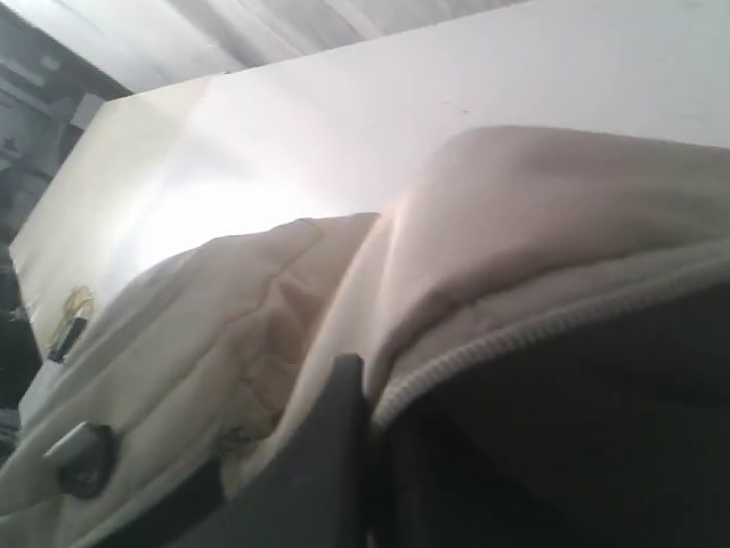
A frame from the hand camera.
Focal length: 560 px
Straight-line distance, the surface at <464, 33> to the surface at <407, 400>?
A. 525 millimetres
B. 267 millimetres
A
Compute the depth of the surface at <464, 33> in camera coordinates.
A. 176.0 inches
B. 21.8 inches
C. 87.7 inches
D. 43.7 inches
B
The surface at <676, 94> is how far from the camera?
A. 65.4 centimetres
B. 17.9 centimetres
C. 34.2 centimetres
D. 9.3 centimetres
C
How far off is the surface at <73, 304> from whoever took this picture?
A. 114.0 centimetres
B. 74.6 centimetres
A
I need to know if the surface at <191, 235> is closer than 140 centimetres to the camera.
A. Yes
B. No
A
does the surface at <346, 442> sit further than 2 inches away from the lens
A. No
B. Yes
B
